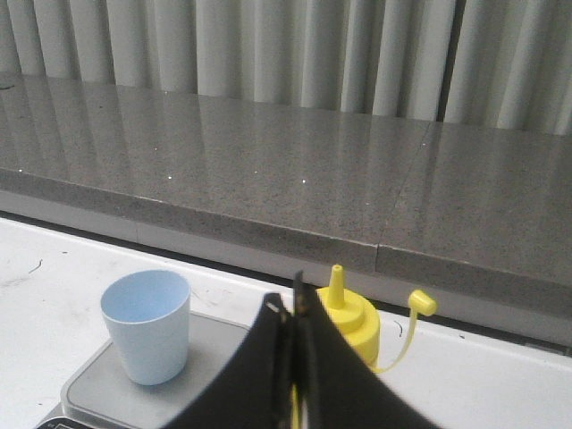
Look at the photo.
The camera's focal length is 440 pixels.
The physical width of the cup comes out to 6.8 centimetres.
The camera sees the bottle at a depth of 28.2 centimetres.
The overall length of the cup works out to 10.2 centimetres.
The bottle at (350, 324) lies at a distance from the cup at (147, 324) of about 16.9 centimetres.
